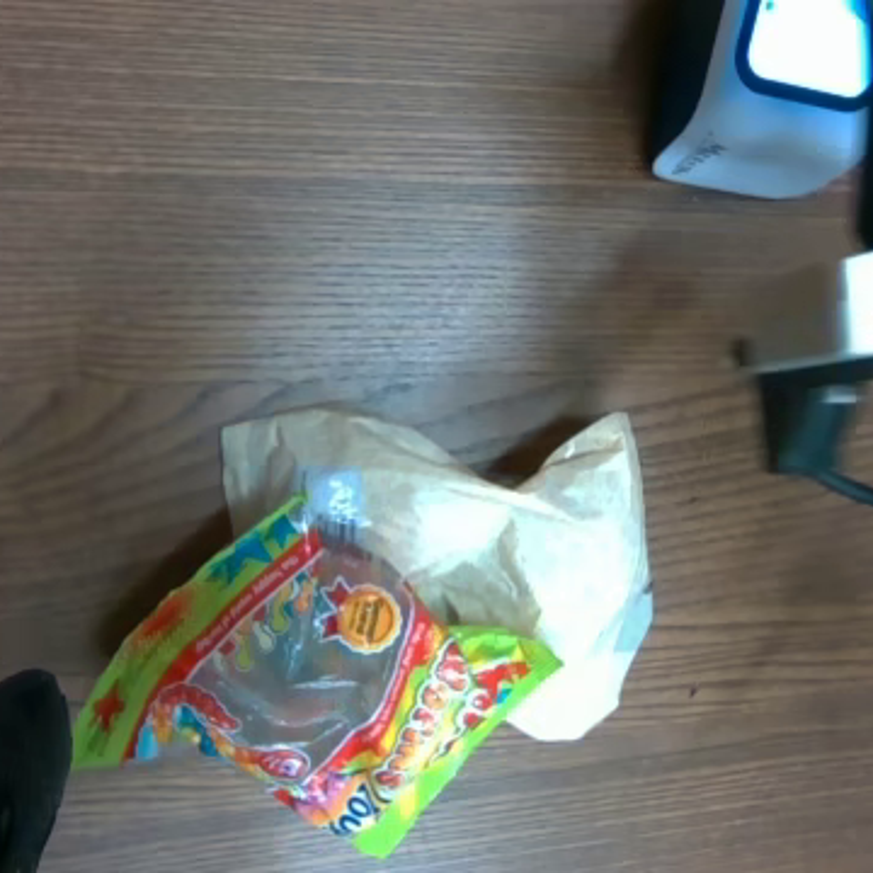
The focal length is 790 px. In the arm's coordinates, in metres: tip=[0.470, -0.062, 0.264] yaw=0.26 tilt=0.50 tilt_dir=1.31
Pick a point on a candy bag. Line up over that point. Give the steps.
Candy bag: at (292, 670)
Where the gripper would land: (322, 507)
Error right in the image ≈ -0.013 m
Error up in the image ≈ -0.058 m
Image right, in the arm's axes = (cos(yaw), sin(yaw)) = (cos(0.26), sin(0.26)) = (0.966, 0.257)
Image up, in the arm's axes = (-sin(yaw), cos(yaw)) = (-0.257, 0.966)
Move = error right × image right + error up × image up = -0.013 × (0.966, 0.257) + (-0.058) × (-0.257, 0.966) = (0.002, -0.059) m
Target = tip + move = (0.470, -0.062) + (0.002, -0.059) = (0.472, -0.121) m
Distance to move = √(0.002² + (-0.059)²) = 0.059 m
Lined up before moving (within 0.02 m)? 0.059 ≥ 0.02, so no
